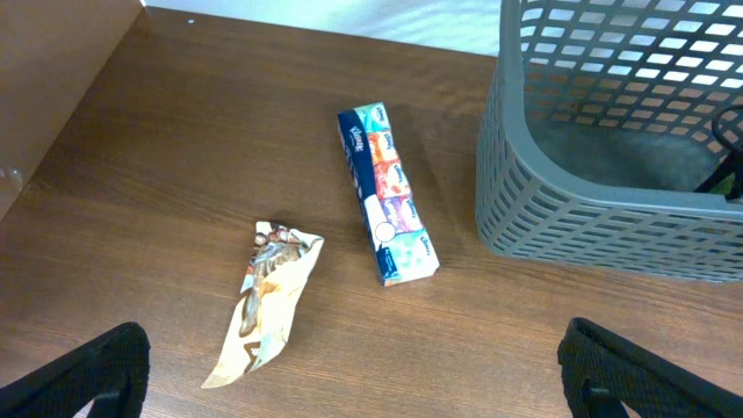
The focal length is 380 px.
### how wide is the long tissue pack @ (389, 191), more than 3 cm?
Yep.

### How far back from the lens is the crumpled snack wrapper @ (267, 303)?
44.1 cm.

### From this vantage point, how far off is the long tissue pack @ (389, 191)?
51.1 cm.

